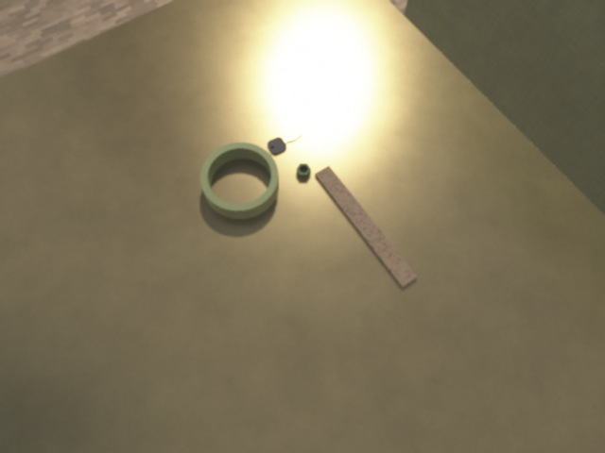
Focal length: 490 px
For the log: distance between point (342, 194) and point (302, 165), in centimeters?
around 6 centimeters
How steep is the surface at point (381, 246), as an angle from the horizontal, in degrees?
around 0 deg
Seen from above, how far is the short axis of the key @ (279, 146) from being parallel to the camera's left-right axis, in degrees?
around 59 deg
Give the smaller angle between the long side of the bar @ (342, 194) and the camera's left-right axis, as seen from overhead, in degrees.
around 56 deg
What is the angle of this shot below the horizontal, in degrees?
around 67 deg
